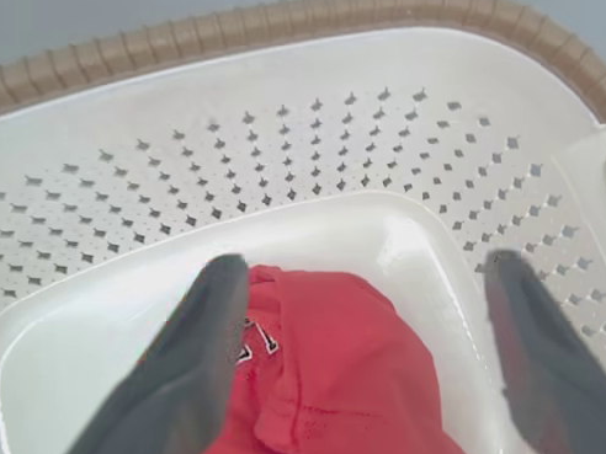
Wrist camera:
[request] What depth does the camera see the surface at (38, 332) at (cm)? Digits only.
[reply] 30.8
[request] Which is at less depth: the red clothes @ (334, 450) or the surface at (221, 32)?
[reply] surface at (221, 32)
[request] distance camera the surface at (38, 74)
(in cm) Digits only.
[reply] 17.9
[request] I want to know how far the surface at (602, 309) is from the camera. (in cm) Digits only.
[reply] 22.8
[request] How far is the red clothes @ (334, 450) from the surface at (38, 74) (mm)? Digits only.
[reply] 148
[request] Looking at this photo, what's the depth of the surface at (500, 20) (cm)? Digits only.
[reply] 18.4
